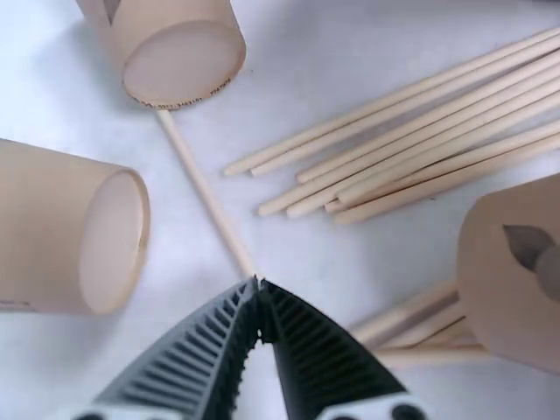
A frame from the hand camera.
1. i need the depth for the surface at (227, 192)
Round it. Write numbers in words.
seventeen centimetres
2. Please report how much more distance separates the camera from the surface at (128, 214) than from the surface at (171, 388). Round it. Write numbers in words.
seven centimetres
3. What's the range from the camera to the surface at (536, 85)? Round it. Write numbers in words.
sixteen centimetres
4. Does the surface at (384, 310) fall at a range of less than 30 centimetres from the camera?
yes
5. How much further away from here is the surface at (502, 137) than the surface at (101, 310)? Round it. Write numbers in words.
three centimetres
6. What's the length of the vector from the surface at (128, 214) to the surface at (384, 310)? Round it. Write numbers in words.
ten centimetres
